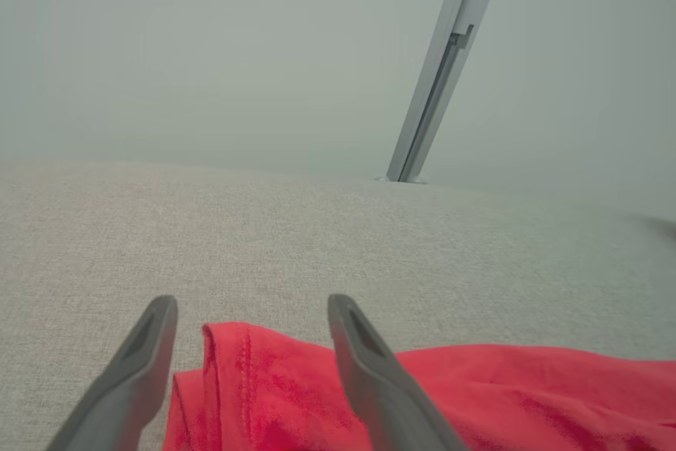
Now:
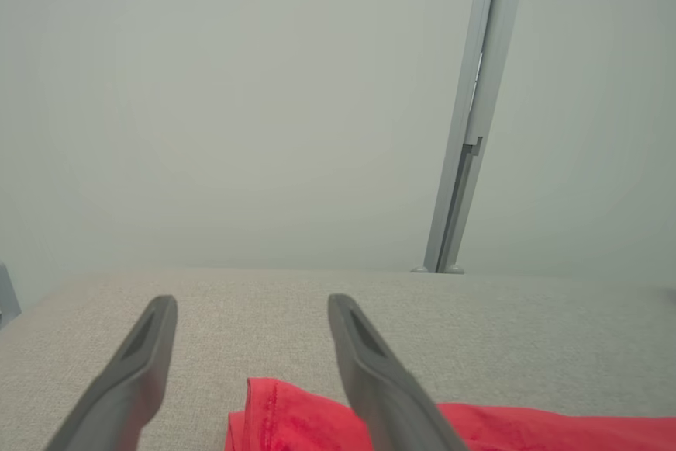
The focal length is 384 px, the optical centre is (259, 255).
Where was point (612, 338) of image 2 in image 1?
[612, 269]
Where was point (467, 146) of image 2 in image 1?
[454, 35]
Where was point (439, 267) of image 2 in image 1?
[401, 176]
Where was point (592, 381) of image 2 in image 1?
[604, 320]
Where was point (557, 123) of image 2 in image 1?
[553, 21]
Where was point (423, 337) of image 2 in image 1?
[416, 261]
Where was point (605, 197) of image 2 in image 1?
[577, 115]
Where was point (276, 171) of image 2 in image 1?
[229, 46]
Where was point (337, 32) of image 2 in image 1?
out of view
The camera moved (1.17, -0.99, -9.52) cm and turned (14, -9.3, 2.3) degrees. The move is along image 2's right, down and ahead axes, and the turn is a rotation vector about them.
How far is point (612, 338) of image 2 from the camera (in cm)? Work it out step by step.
In image 1: (612, 269)
Lens distortion: too large to triangulate
Depth ~ 33.6 cm
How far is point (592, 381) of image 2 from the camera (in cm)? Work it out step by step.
In image 1: (604, 320)
Lens distortion: too large to triangulate
Depth ~ 28.6 cm
